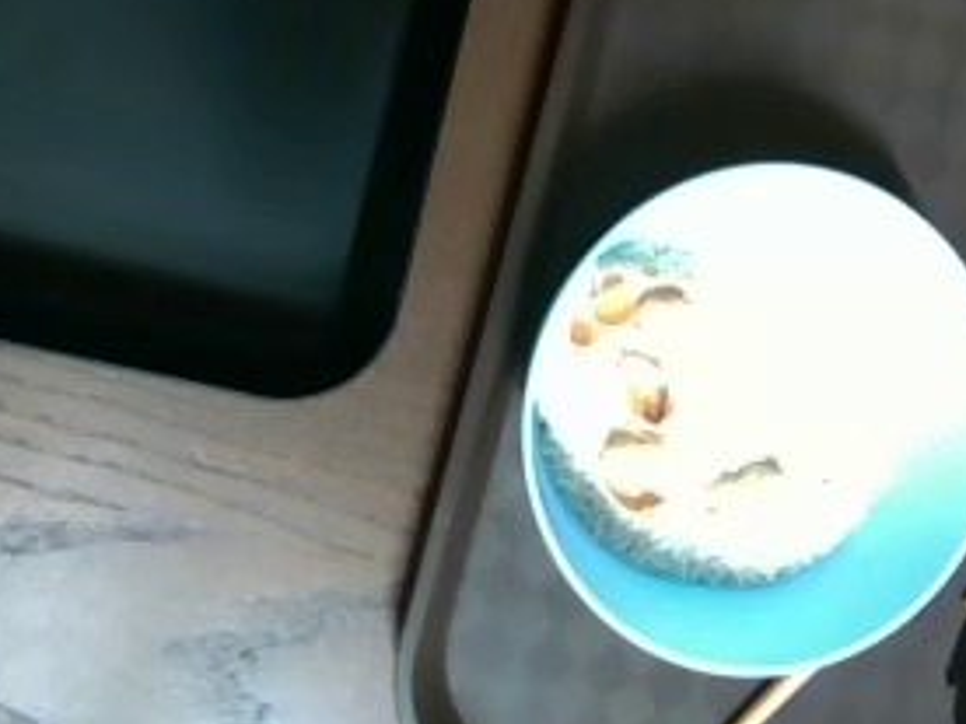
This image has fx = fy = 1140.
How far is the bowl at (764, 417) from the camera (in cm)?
27.9
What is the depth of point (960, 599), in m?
0.326
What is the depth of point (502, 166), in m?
0.301
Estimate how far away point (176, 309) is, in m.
0.286
